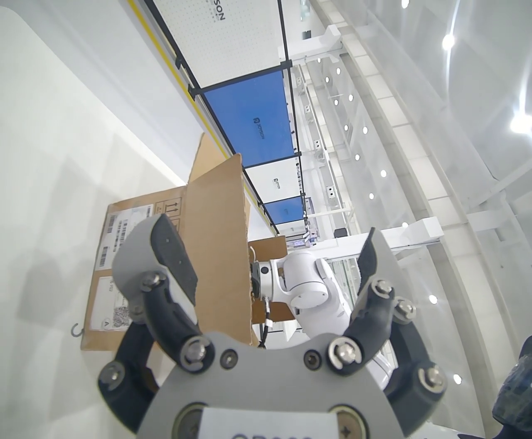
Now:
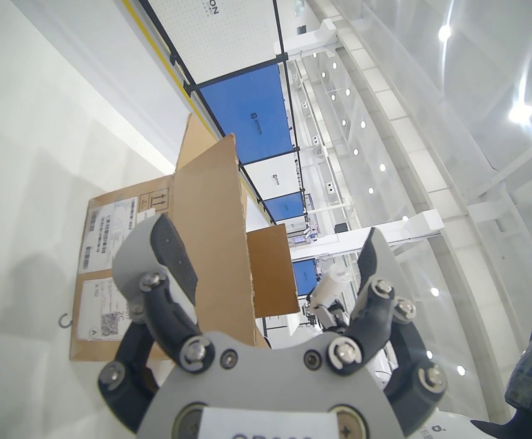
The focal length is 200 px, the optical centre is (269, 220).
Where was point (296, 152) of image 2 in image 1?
[297, 156]
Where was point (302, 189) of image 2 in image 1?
[303, 193]
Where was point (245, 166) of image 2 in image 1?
[247, 169]
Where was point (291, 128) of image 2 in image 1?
[293, 132]
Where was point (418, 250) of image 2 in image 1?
[417, 257]
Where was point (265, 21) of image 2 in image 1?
[271, 28]
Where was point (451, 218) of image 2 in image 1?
[450, 226]
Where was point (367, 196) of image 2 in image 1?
[367, 202]
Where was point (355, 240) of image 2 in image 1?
[354, 246]
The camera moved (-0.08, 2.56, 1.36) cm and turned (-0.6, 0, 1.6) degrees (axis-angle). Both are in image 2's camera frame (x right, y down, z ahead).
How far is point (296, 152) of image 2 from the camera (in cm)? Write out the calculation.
In image 1: (297, 156)
Lens distortion: small
Corrected for the turn = (297, 156) rotated by (0.6, 0, -1.6) degrees = (295, 153)
Disparity in x = 295 - 296 = -1 px, too small to triangulate
Estimated depth ≈ 320.4 cm
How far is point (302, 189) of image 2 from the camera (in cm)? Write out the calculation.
In image 1: (303, 193)
Lens distortion: small
Corrected for the turn = (303, 193) rotated by (0.6, 0, -1.6) degrees = (302, 190)
Disparity in y = 190 - 189 = 1 px, too small to triangulate
Estimated depth ≈ 405.9 cm
